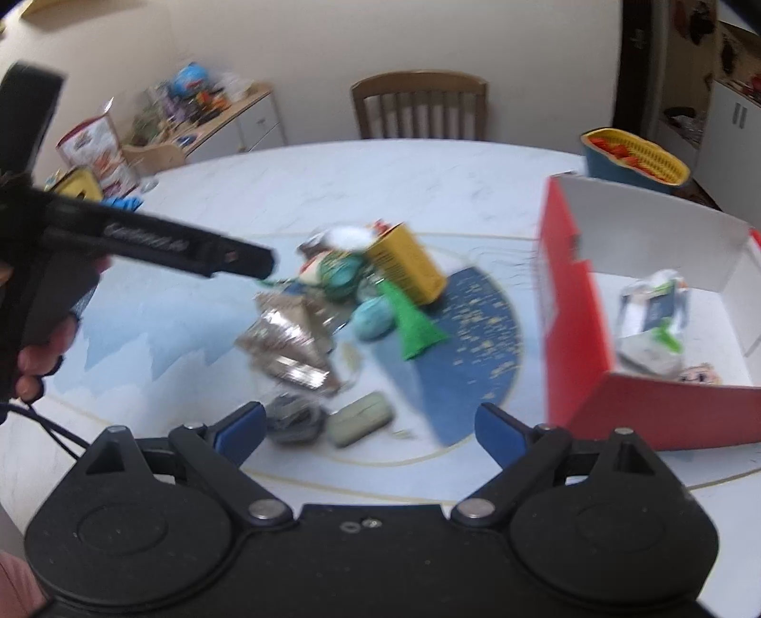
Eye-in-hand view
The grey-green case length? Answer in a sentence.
The longest visible dimension of the grey-green case is 5.4 centimeters.

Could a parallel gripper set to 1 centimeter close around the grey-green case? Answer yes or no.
no

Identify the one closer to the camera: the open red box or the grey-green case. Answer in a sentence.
Comparing the open red box and the grey-green case, the smaller distance from the camera belongs to the open red box.

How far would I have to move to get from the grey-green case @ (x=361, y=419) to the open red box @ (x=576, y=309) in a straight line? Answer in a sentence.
Measured in 3D, the distance from the grey-green case to the open red box is 16.9 centimeters.

